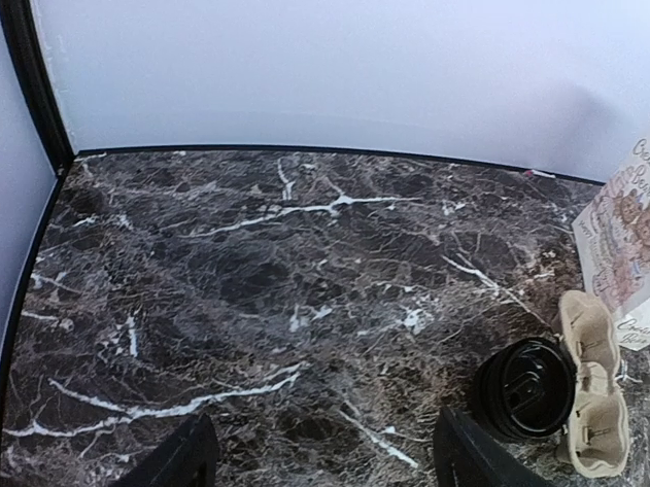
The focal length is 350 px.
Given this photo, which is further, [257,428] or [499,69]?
[499,69]

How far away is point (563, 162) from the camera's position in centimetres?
58.0

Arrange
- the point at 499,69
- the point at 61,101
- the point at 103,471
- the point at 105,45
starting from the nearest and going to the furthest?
1. the point at 103,471
2. the point at 105,45
3. the point at 61,101
4. the point at 499,69

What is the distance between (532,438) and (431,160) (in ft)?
1.290

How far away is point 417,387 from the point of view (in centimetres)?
29.7

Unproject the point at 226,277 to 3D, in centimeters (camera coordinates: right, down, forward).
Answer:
(-9.5, 3.2, 32.9)

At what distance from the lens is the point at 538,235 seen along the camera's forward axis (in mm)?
452

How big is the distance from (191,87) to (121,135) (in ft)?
0.420

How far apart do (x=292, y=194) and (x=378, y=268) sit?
132 millimetres

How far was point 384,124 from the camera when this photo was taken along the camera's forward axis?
479mm

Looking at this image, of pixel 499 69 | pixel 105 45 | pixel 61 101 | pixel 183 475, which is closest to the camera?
pixel 183 475

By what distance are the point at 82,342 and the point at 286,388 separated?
0.191 meters

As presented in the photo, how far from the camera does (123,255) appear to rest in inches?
12.56

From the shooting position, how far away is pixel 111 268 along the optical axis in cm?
30.8

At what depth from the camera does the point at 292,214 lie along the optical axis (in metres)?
0.389

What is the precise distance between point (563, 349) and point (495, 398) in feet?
0.470

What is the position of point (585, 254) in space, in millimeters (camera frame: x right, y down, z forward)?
(391, 16, 432)

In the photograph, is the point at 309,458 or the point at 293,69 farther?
the point at 293,69

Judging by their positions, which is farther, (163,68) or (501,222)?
(501,222)

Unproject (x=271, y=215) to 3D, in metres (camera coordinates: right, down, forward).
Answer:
(-0.058, -0.030, 0.382)

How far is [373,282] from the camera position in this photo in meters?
0.356

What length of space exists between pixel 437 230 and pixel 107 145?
0.461 metres

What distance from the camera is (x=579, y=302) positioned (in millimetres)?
338
